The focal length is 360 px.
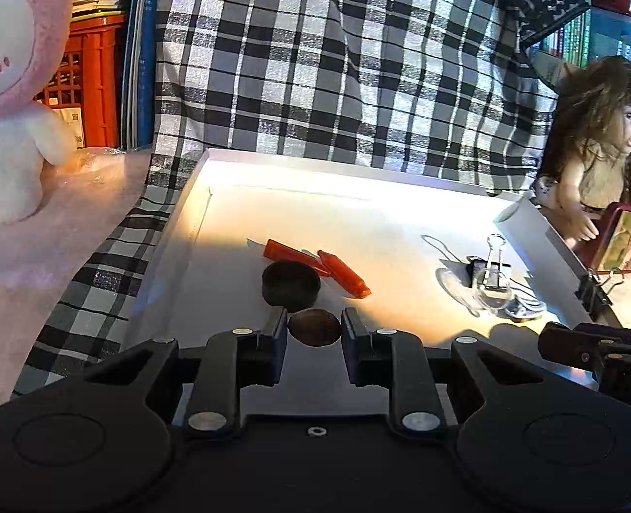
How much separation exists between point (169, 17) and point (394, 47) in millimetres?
193

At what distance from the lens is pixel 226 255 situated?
22.8 centimetres

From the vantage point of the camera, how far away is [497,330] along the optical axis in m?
0.22

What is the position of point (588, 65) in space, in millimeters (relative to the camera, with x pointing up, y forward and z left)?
(209, 284, -313)

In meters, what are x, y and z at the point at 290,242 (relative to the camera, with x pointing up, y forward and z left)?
(0.010, 0.249, 0.017)

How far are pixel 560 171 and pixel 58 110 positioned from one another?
0.55 m

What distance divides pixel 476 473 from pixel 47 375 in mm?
181

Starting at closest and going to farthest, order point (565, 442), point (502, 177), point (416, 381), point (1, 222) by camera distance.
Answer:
point (565, 442), point (416, 381), point (1, 222), point (502, 177)

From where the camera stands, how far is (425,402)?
0.07 meters

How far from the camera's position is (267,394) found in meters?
0.16

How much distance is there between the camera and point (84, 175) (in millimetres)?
277

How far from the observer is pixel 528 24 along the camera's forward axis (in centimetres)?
25.2

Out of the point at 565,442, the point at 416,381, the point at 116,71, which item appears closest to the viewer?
the point at 565,442

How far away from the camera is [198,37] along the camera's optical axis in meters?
0.24

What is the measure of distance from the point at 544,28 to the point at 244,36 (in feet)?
0.92

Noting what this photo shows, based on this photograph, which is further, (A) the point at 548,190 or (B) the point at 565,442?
(A) the point at 548,190

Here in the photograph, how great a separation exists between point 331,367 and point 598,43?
56.7 centimetres

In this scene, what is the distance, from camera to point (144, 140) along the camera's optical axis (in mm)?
327

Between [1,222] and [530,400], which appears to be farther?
[1,222]

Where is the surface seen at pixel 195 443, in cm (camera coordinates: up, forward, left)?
(-3.3, 5.6, 2.1)

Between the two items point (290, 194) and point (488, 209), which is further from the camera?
point (488, 209)

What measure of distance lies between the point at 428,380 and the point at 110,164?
0.33 metres

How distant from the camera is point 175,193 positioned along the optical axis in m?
0.28
